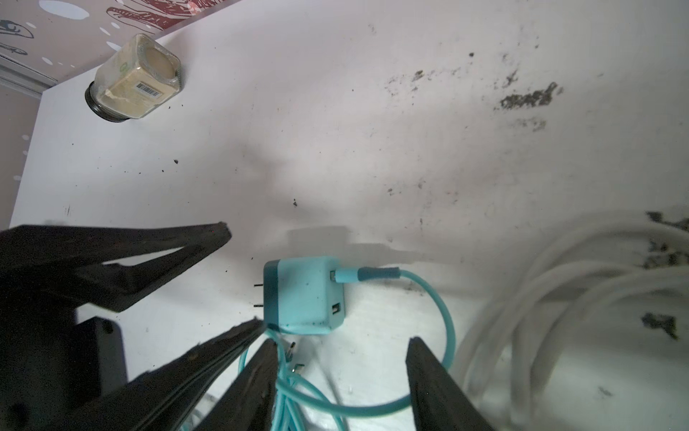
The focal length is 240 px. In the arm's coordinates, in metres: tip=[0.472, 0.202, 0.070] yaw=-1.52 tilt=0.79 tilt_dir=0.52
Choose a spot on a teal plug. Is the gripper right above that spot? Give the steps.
Teal plug: at (302, 291)
Where the gripper would land: (380, 321)
Error right in the image ≈ -0.039 m
Error up in the image ≈ 0.017 m
Image right, in the arm's axes = (cos(yaw), sin(yaw)) = (cos(-1.52), sin(-1.52)) = (0.051, -0.999)
Image up, in the arm's axes = (-sin(yaw), cos(yaw)) = (0.999, 0.051)
Move = error right × image right + error up × image up = -0.039 × (0.051, -0.999) + 0.017 × (0.999, 0.051) = (0.015, 0.040) m
Goal = tip + move = (0.472, 0.202) + (0.015, 0.040) = (0.487, 0.242) m
Distance to move = √(0.015² + 0.040²) = 0.043 m
Lined up (within 0.02 m)? 0.043 ≥ 0.02, so no
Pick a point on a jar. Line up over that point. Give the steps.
Jar: at (137, 79)
Where the gripper would land: (380, 321)
Error right in the image ≈ -0.232 m
Error up in the image ≈ 0.204 m
Image right, in the arm's axes = (cos(yaw), sin(yaw)) = (cos(-1.52), sin(-1.52)) = (0.051, -0.999)
Image up, in the arm's axes = (-sin(yaw), cos(yaw)) = (0.999, 0.051)
Move = error right × image right + error up × image up = -0.232 × (0.051, -0.999) + 0.204 × (0.999, 0.051) = (0.192, 0.242) m
Goal = tip + move = (0.472, 0.202) + (0.192, 0.242) = (0.664, 0.444) m
Distance to move = √(0.192² + 0.242²) = 0.309 m
Lined up before the move (within 0.02 m)? 0.309 ≥ 0.02, so no
